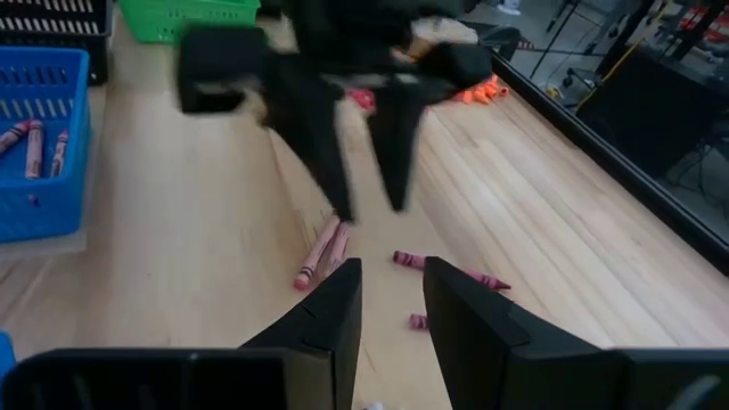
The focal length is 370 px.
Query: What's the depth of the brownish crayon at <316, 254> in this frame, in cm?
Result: 26.4
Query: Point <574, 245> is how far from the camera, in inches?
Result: 13.4
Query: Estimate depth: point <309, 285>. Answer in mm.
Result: 249
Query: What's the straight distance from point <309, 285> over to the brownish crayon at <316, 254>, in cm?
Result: 2.4
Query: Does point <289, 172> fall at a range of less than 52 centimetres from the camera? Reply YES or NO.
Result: YES
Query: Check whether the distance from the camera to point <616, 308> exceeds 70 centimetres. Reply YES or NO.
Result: NO
